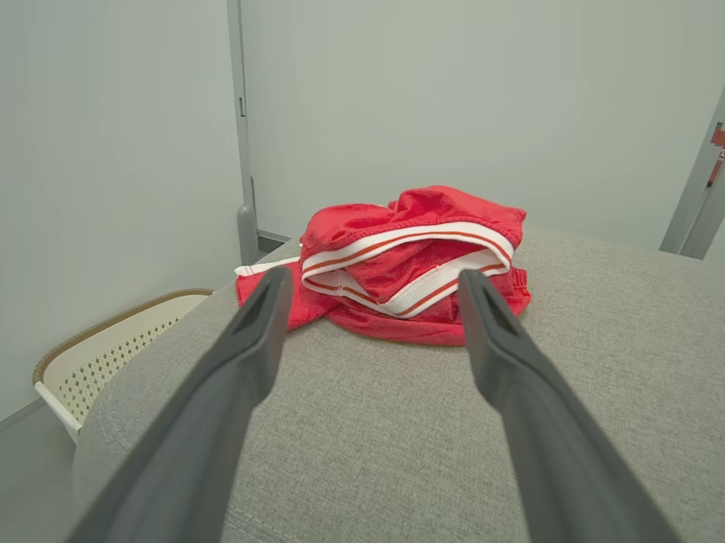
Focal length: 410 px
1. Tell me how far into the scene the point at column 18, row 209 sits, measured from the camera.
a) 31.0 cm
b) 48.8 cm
b
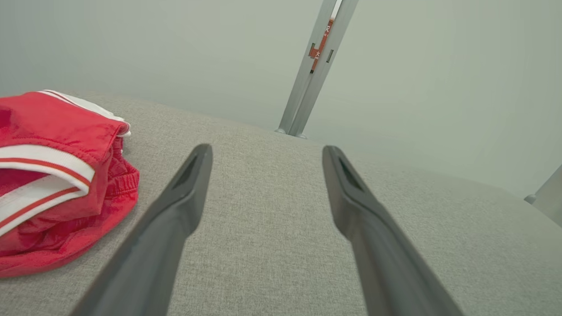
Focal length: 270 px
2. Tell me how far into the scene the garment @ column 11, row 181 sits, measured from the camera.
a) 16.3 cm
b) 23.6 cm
a
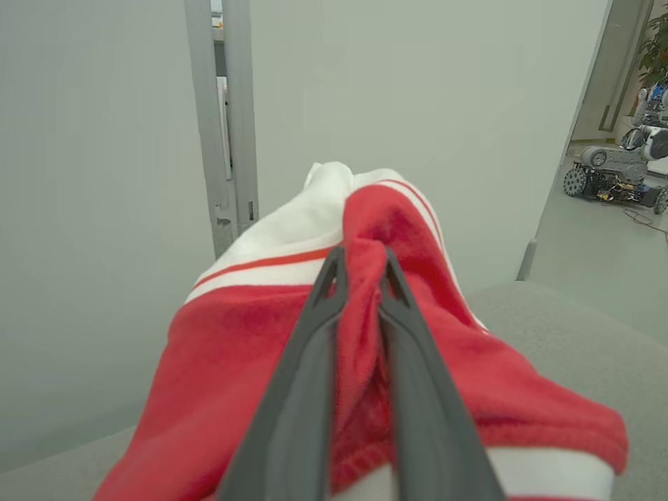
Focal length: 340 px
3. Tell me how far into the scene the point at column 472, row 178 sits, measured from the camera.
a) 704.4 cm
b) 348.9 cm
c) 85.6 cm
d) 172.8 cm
c
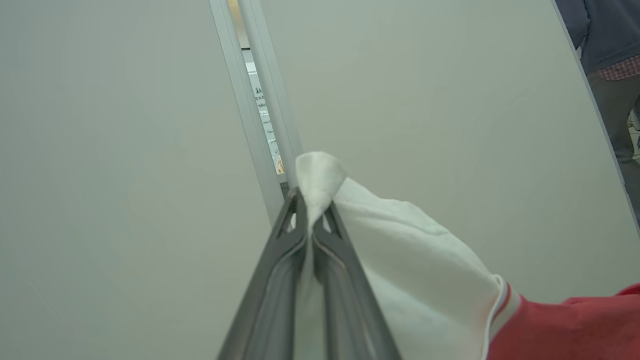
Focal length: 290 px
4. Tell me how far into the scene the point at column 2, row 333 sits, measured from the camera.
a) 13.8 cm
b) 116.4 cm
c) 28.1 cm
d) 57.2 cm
c
